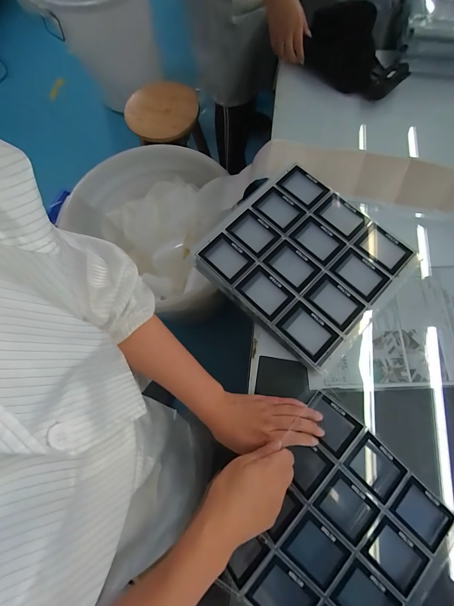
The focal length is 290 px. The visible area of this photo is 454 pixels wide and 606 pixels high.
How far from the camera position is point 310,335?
1.539 ft

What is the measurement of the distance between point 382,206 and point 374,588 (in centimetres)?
62.2

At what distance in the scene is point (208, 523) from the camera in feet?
1.006

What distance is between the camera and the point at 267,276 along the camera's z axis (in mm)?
501

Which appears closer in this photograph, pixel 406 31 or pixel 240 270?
pixel 240 270

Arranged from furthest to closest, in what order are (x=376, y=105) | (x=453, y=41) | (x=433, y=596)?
(x=376, y=105) → (x=453, y=41) → (x=433, y=596)

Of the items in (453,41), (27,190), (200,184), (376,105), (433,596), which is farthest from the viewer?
(200,184)

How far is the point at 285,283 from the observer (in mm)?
492

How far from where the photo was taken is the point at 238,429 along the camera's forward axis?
423 millimetres

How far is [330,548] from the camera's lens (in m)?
0.407

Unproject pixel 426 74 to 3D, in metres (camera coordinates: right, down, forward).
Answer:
(0.481, -0.551, 0.653)

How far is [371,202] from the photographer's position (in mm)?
578

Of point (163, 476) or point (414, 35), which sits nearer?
point (163, 476)

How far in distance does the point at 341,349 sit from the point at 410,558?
0.299 meters

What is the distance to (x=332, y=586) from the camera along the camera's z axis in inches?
15.82

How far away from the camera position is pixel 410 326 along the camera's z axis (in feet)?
1.674

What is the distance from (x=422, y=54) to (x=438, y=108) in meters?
0.206

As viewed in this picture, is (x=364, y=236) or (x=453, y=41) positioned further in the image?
(x=453, y=41)

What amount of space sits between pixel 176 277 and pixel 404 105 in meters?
0.833

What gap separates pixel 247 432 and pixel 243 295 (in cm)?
20.7

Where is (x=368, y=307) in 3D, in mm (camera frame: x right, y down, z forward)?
(236, 5, 473)

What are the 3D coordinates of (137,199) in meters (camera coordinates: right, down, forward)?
(-0.307, -0.365, 1.024)

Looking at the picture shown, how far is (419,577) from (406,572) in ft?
0.068
